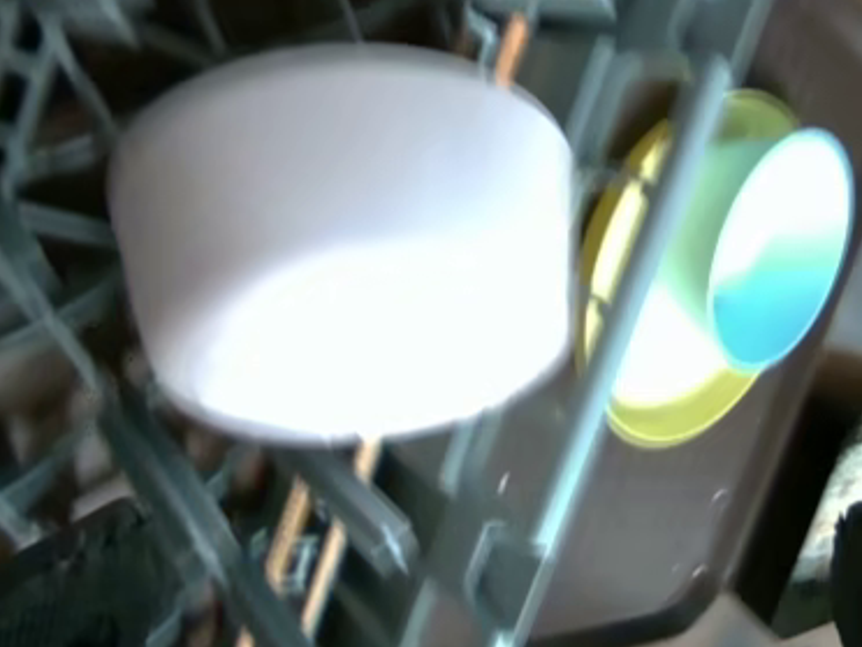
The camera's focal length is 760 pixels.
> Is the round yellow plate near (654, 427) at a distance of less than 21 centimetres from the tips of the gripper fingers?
No
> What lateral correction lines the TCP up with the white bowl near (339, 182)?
Left by 2.9 centimetres
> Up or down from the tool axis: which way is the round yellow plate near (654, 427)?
Down
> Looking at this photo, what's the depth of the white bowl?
Around 15.1 centimetres
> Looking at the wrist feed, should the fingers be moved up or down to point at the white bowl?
Up
